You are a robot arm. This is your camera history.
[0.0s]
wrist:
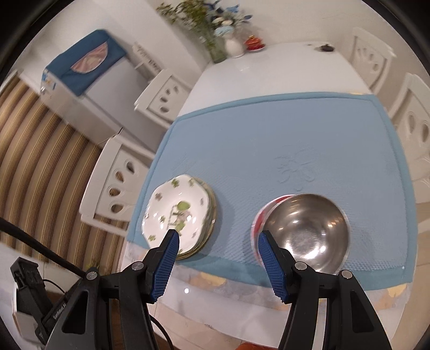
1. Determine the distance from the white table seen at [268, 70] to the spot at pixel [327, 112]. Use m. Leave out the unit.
0.353
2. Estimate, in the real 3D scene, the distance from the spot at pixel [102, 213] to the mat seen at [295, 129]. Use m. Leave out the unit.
0.647
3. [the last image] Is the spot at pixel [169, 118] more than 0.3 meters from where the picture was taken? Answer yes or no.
yes
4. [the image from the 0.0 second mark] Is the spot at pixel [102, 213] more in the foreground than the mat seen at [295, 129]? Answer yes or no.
no
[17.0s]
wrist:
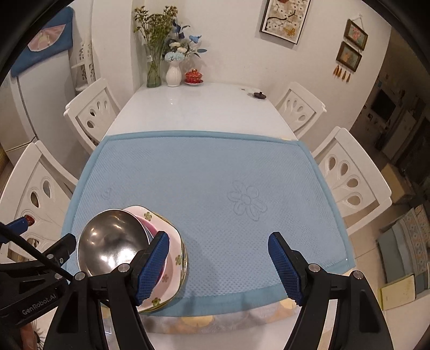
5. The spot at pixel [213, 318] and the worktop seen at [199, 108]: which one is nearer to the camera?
spot at pixel [213, 318]
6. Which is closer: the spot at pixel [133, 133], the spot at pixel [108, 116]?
spot at pixel [133, 133]
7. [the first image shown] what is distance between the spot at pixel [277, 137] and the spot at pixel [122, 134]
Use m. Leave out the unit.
1.019
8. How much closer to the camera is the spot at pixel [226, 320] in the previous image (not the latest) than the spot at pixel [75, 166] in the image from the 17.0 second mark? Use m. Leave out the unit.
0.607
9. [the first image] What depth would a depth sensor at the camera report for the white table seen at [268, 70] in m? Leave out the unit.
0.518
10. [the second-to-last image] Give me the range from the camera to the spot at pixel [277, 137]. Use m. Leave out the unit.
0.362
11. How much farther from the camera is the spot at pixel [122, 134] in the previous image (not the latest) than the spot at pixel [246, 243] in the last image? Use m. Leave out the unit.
0.637
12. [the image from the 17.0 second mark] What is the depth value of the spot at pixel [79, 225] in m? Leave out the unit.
0.271
